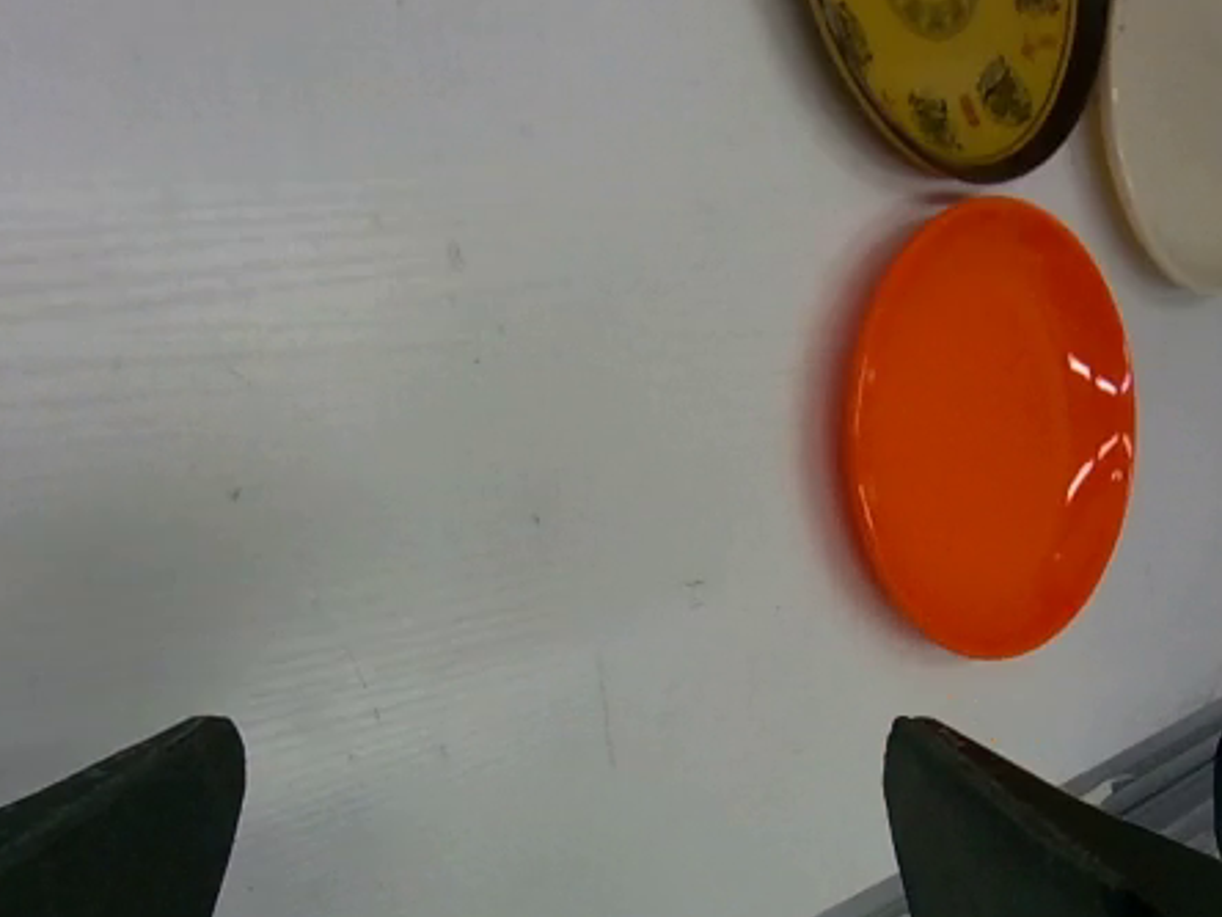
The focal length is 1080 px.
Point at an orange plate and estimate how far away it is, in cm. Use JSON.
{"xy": [989, 392], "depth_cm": 36.3}
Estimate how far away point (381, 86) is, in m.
0.237
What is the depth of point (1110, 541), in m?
0.396
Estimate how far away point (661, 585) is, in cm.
29.4
